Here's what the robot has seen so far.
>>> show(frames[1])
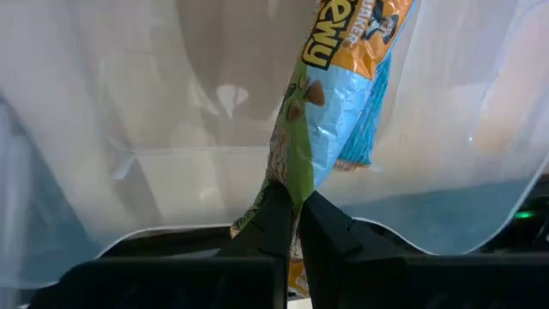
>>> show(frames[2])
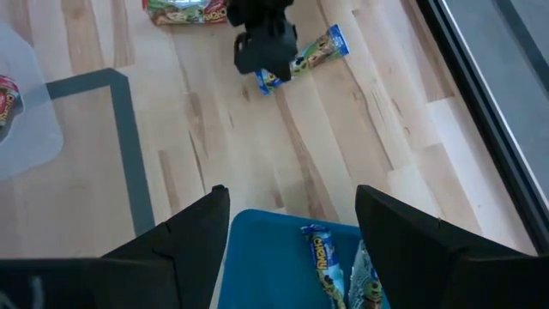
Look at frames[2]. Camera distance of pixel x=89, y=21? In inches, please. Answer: 15.3 inches
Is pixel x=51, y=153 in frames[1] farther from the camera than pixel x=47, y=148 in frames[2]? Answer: no
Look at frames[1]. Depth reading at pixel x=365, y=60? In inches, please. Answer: 3.3 inches
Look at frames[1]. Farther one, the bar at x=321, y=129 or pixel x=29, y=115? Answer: pixel x=29, y=115
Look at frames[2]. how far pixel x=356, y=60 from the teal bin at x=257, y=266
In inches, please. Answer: 11.6 inches
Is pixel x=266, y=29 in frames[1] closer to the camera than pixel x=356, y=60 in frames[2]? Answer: yes
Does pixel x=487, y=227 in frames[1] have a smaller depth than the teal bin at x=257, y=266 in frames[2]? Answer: yes
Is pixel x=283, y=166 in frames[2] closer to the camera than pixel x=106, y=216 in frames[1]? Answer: no
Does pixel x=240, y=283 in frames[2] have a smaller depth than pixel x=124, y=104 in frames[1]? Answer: no
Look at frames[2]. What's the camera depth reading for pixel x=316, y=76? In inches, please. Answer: 14.8 inches
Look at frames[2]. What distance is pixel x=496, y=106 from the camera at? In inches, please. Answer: 13.8 inches
